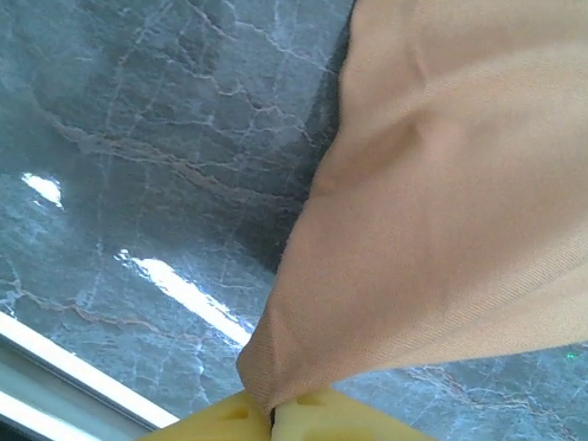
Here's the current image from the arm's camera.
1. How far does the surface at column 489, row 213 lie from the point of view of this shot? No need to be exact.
5 inches.
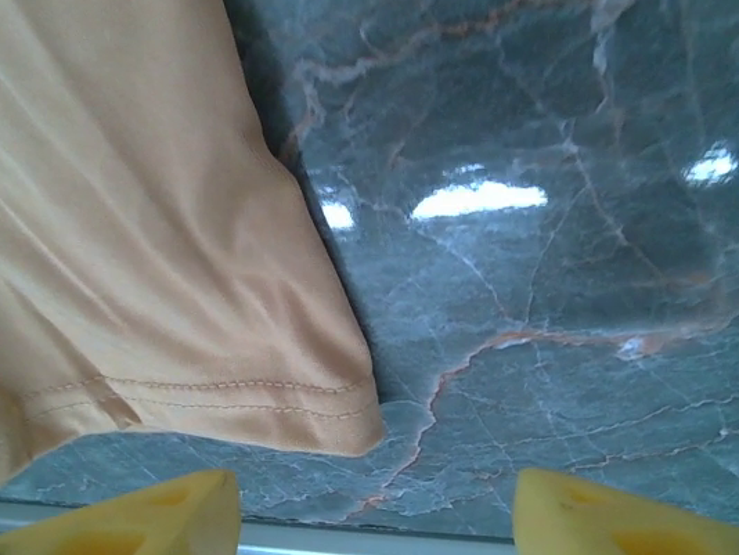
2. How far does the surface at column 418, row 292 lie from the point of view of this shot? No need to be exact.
5 inches.
